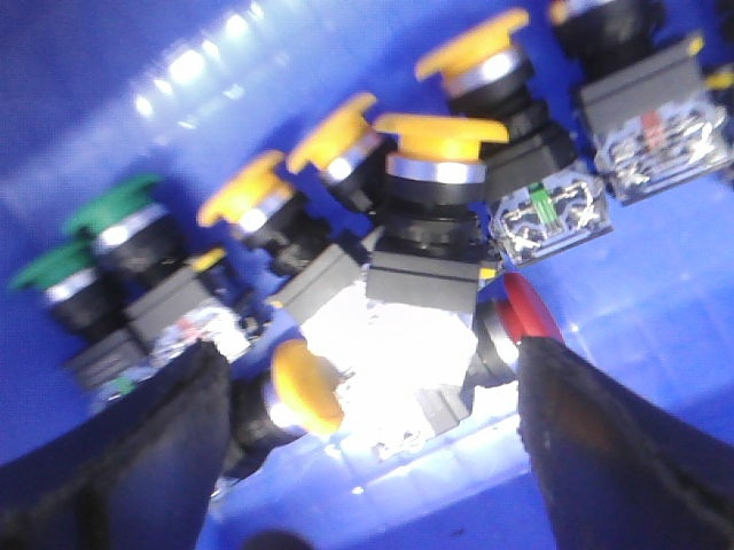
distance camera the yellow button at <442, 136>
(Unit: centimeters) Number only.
15.1
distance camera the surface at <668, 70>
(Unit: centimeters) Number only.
16.1
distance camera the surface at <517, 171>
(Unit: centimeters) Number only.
17.6
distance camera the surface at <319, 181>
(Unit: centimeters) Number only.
20.7
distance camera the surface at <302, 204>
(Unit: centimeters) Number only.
19.4
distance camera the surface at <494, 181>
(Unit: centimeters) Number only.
17.8
